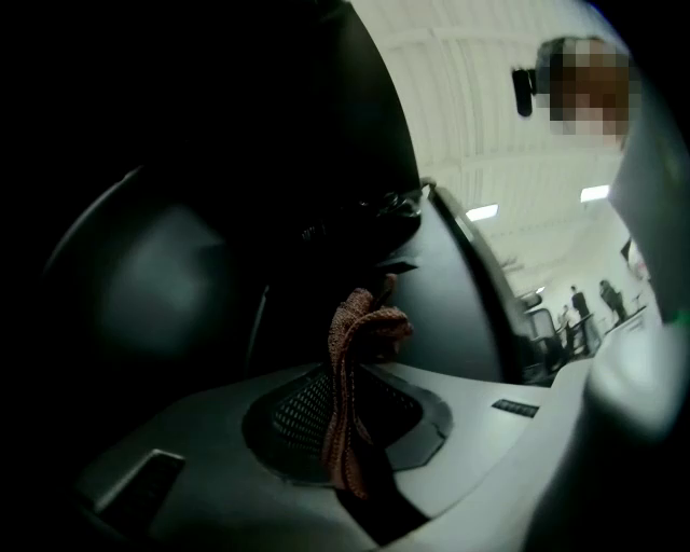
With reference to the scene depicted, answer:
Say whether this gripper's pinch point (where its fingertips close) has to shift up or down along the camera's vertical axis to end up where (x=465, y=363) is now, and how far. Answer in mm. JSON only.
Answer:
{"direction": "down", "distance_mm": 31}

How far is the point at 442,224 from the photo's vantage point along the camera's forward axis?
21.7 centimetres

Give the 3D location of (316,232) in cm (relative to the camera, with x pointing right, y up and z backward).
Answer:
(-4.6, 6.4, -24.7)

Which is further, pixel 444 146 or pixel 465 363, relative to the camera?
pixel 444 146

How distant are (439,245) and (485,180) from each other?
2.573m

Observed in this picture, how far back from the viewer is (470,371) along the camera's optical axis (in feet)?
0.377

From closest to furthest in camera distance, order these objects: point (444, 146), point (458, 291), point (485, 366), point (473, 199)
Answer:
point (485, 366), point (458, 291), point (444, 146), point (473, 199)

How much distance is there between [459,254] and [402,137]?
0.184 m

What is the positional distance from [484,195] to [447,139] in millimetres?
1027

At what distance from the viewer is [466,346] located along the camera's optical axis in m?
0.128

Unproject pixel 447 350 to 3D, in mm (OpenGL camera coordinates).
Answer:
(98, -75, -134)

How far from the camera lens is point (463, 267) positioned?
17.2cm

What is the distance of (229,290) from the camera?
22.4 centimetres

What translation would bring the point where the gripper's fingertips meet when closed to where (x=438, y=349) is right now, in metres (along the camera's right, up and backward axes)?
(0.082, -0.021, -0.028)

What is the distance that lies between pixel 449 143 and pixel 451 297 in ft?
7.323

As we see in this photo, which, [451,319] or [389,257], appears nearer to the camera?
[451,319]

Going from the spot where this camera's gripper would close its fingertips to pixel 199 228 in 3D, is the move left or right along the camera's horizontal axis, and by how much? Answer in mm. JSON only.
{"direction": "left", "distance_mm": 227}

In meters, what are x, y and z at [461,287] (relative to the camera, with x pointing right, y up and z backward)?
(0.131, -0.015, -0.161)

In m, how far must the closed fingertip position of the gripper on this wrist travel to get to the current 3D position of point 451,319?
0.107

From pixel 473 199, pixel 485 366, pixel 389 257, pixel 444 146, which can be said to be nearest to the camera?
pixel 485 366

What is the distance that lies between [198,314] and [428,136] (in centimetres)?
227.5

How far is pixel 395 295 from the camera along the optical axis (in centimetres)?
18.3

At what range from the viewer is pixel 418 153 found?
154.2 cm

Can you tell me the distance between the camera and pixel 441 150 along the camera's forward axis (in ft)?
4.822

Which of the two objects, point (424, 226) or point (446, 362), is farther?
point (424, 226)

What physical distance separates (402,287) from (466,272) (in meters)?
0.080

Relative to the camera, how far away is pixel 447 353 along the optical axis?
132mm
